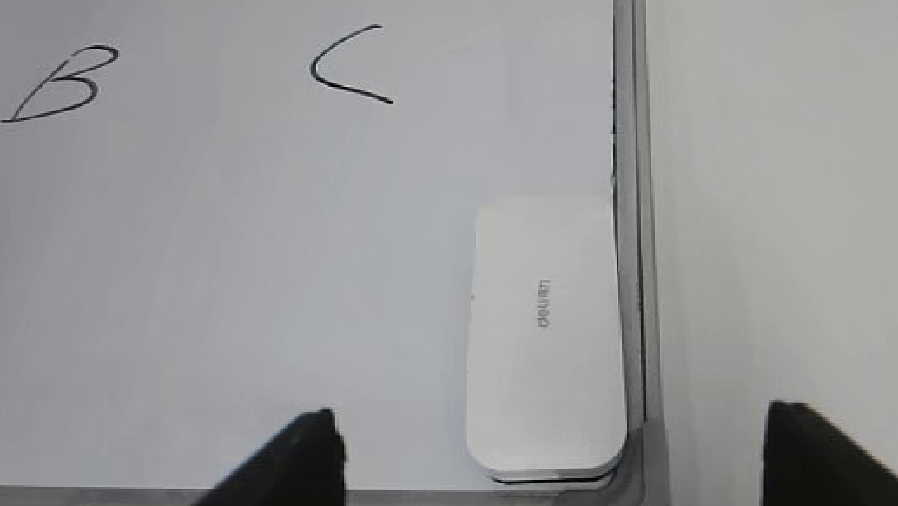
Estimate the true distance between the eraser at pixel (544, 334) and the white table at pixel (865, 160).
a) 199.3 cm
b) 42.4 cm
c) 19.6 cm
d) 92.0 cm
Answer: c
